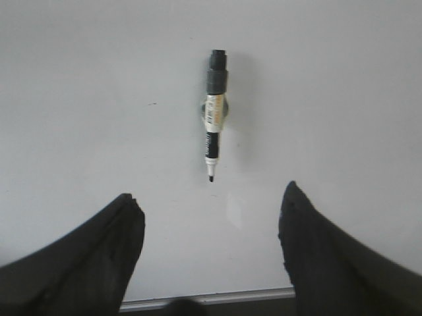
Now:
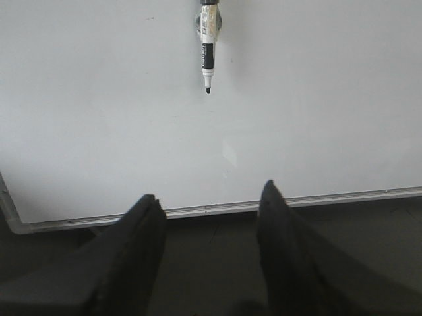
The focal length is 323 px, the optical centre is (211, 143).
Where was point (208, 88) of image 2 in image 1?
[211, 177]
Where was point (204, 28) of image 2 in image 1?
[209, 117]
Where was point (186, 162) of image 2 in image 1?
[186, 248]
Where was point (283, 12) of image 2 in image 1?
[294, 100]
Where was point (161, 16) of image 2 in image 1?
[164, 101]
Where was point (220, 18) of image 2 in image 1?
[227, 105]
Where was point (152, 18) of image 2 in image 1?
[155, 103]
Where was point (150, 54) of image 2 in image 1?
[151, 139]
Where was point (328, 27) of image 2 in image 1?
[342, 114]
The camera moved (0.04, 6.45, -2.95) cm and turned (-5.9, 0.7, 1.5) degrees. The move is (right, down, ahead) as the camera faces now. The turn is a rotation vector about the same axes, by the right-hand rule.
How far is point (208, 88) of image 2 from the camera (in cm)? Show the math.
Same point in image 1: (211, 177)
Lens distortion: small
With the camera's turn undone = (211, 177) rotated by (5.9, -0.7, -1.5) degrees = (208, 144)
Shift in y = 144 - 88 = 56 px
Pixels from centre = 144 - 143 = 1 px
Depth = (focal length * move down - pixels from centre * move ahead) / shift = (323 * 6.45 - 1 * (-2.95)) / 56 = (2083.35 - (-2.95)) / 56 = 2086.3 / 56 = 37.3 cm
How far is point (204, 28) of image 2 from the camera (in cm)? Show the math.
Same point in image 1: (209, 117)
Lens distortion: small
With the camera's turn undone = (209, 117) rotated by (5.9, -0.7, -1.5) degrees = (204, 83)
Shift in y = 83 - 28 = 55 px
Pixels from centre = 83 - 143 = -60 px
Depth = (focal length * move down - pixels from centre * move ahead) / shift = (323 * 6.45 - (-60) * (-2.95)) / 55 = (2083.35 - 177) / 55 = 1906.35 / 55 = 34.7 cm
